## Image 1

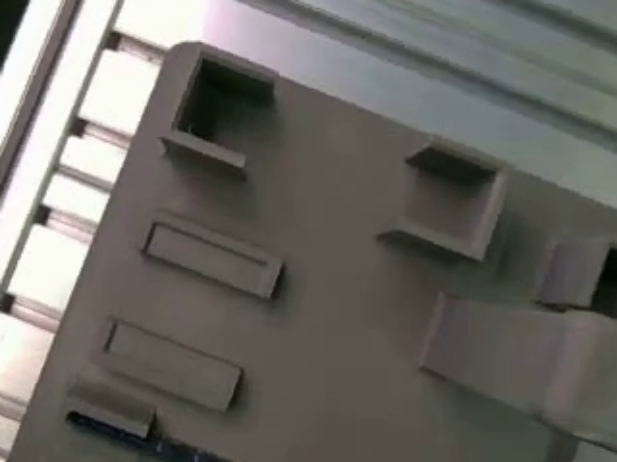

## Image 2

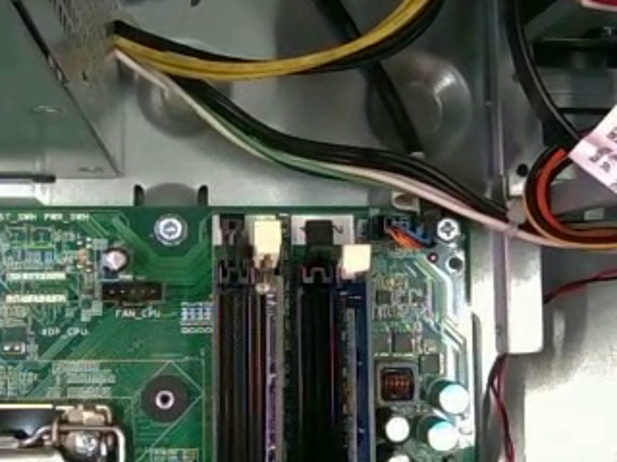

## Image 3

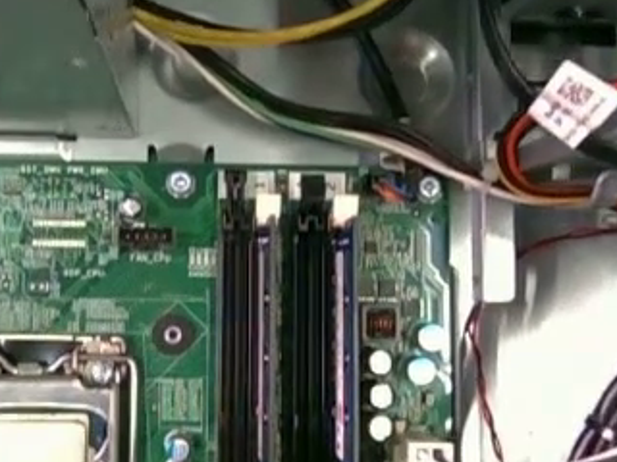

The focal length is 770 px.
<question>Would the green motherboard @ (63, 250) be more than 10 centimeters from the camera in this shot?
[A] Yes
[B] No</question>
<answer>A</answer>
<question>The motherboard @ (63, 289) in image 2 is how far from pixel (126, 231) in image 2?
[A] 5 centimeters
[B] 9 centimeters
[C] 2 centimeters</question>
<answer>C</answer>
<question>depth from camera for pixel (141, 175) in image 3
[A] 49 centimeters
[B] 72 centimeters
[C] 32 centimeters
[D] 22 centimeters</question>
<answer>D</answer>
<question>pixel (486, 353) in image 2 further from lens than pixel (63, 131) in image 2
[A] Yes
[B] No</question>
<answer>A</answer>
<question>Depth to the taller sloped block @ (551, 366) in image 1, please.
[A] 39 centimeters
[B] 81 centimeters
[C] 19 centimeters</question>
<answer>C</answer>
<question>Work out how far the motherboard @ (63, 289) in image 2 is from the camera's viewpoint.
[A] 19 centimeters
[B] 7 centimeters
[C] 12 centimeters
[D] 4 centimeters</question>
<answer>A</answer>
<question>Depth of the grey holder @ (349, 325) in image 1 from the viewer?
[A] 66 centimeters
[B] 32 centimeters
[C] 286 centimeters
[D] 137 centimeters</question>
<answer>B</answer>
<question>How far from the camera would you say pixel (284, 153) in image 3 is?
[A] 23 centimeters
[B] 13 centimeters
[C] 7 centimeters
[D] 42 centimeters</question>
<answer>A</answer>
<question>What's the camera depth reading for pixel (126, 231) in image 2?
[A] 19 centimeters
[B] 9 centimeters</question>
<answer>A</answer>
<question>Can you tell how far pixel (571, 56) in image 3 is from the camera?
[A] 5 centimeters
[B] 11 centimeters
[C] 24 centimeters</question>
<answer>C</answer>
